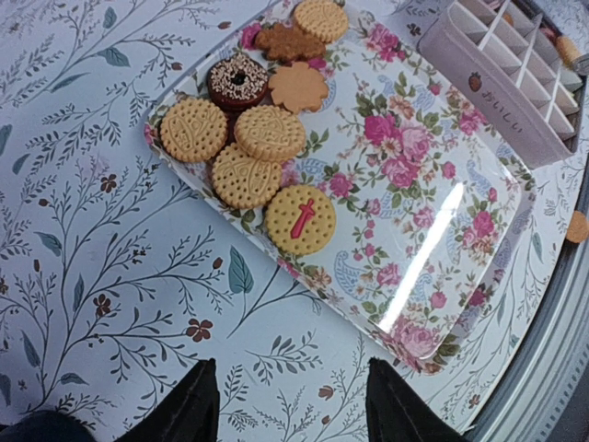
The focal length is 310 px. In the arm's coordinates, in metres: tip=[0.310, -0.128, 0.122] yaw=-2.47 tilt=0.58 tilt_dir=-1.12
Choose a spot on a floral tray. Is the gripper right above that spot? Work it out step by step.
Floral tray: pixel (433, 212)
Spot straight below the gripper: (269, 311)
Offset right in the picture ≈ 0.129 m
Offset up in the picture ≈ 0.070 m
Picture right, in the arm's axes = (cos(yaw), sin(yaw)) = (cos(-2.47), sin(-2.47)) = (-0.783, -0.622)
Picture up, in the arm's axes = (-sin(yaw), cos(yaw)) = (0.622, -0.783)
Move = offset right × picture right + offset up × picture up = 0.129 × (-0.783, -0.622) + 0.070 × (0.622, -0.783) = (-0.057, -0.135) m
Goal = tip + move = (0.310, -0.128) + (-0.057, -0.135) = (0.253, -0.263) m
Length of the move = √((-0.057)² + (-0.135)²) = 0.147 m
Lined up (within 0.02 m)? 0.147 ≥ 0.02, so no
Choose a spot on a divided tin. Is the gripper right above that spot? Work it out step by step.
Divided tin: pixel (497, 105)
Spot straight below the gripper: (269, 311)
Offset right in the picture ≈ 0.201 m
Offset up in the picture ≈ 0.166 m
Picture right, in the arm's axes = (cos(yaw), sin(yaw)) = (cos(-2.47), sin(-2.47)) = (-0.783, -0.622)
Picture up, in the arm's axes = (-sin(yaw), cos(yaw)) = (0.622, -0.783)
Move = offset right × picture right + offset up × picture up = 0.201 × (-0.783, -0.622) + 0.166 × (0.622, -0.783) = (-0.054, -0.255) m
Goal = tip + move = (0.310, -0.128) + (-0.054, -0.255) = (0.256, -0.383) m
Length of the move = √((-0.054)² + (-0.255)²) = 0.261 m
Lined up (within 0.02 m)? 0.261 ≥ 0.02, so no
